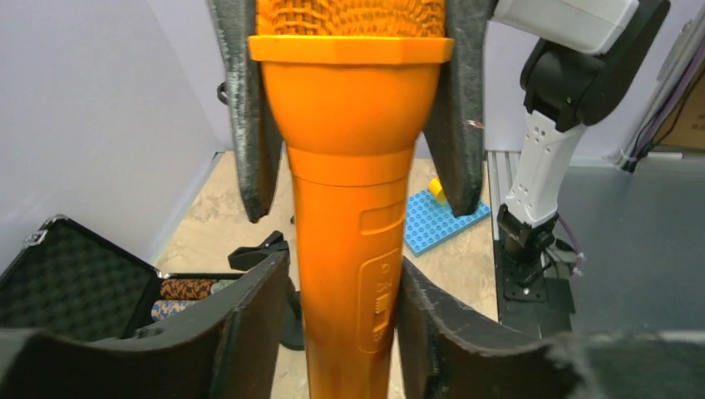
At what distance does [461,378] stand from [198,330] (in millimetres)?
52

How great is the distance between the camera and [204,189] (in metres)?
0.912

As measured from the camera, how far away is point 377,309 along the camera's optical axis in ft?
0.365

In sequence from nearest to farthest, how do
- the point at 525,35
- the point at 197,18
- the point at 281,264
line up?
the point at 281,264 → the point at 525,35 → the point at 197,18

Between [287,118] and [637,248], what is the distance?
0.797 metres

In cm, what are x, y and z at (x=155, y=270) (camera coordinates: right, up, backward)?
(-40.0, -13.4, -69.9)

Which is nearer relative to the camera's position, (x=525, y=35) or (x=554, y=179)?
(x=554, y=179)

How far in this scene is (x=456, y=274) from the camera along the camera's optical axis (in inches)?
26.71

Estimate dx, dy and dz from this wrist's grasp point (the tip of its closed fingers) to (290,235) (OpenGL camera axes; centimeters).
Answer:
(-14.0, -4.8, -63.5)

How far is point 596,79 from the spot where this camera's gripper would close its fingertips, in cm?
35.0

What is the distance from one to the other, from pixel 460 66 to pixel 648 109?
33.31 inches

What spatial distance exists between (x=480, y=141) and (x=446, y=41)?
0.025 m

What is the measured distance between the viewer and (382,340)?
11.9cm

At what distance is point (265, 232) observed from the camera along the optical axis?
795 millimetres

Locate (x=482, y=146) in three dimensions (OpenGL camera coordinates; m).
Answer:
(0.032, 0.014, -0.090)

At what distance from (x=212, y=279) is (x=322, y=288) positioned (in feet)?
2.125

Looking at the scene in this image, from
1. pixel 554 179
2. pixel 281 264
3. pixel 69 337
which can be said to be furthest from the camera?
pixel 69 337

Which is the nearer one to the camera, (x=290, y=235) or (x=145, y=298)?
(x=145, y=298)

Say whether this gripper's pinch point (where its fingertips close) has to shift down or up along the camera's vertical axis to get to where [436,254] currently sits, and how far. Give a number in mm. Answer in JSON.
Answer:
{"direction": "down", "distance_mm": 80}

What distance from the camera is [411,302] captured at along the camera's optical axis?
96 mm

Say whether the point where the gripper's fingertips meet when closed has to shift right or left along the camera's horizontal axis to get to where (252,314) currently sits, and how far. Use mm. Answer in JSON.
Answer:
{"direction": "left", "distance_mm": 18}

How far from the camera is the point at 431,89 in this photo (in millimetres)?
87

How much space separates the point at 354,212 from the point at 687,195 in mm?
928

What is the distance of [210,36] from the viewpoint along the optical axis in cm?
79.8

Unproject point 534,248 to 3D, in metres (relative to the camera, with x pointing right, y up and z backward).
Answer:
(0.299, -0.079, -0.604)

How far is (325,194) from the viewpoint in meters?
0.092

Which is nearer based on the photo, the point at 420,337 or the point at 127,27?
the point at 420,337
